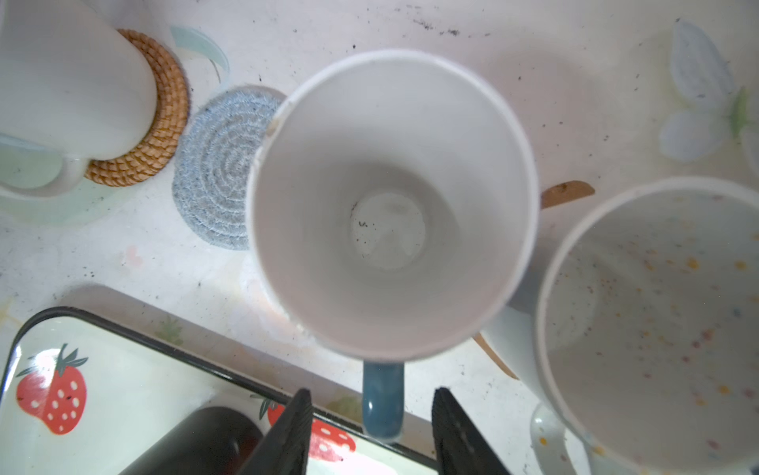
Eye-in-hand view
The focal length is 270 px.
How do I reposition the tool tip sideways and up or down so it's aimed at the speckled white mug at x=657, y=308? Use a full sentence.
Depth aside, aligning with the speckled white mug at x=657, y=308 needs a move of 138 millimeters right and 8 millimeters up.
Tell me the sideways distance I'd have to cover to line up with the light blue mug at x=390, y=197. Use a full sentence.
Centering the tool tip on the light blue mug at x=390, y=197 calls for a sideways translation of 15 millimeters right.
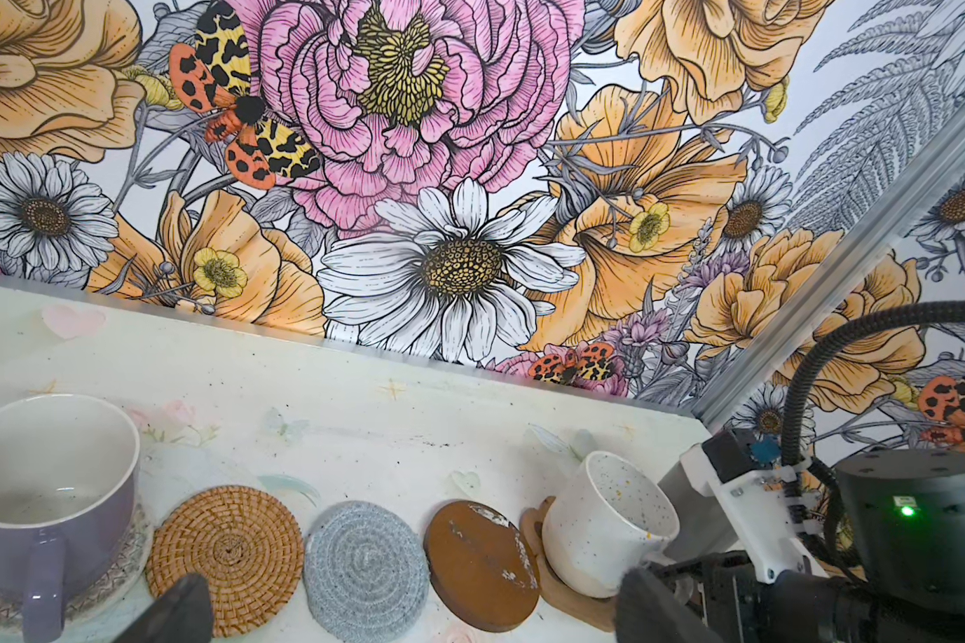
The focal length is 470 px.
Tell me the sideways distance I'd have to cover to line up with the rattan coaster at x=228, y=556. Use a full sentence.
Centering the tool tip on the rattan coaster at x=228, y=556 calls for a sideways translation of 135 millimeters left.
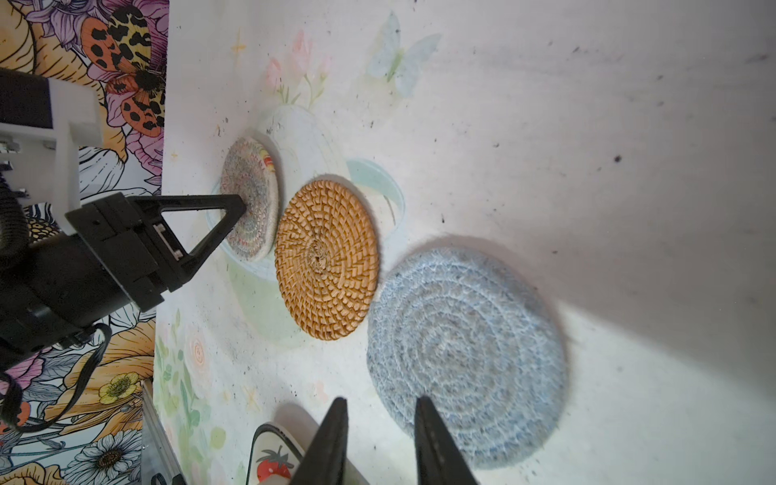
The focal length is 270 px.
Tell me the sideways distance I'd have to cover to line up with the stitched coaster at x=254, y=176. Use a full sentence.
Centering the tool tip on the stitched coaster at x=254, y=176 calls for a sideways translation of 109 millimeters left.
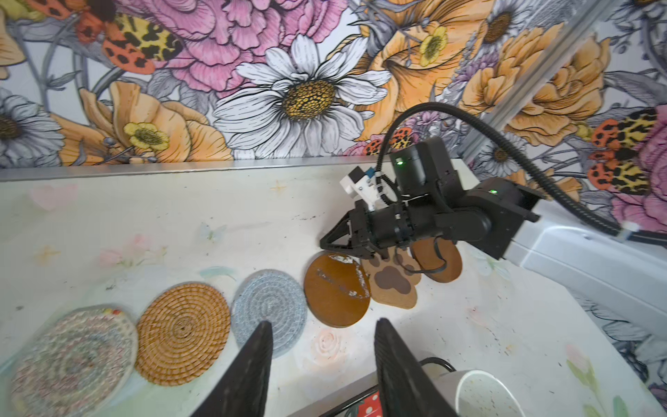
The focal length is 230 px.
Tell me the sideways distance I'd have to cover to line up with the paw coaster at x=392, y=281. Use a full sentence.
Centering the tool tip on the paw coaster at x=392, y=281 calls for a sideways translation of 120 millimeters right.
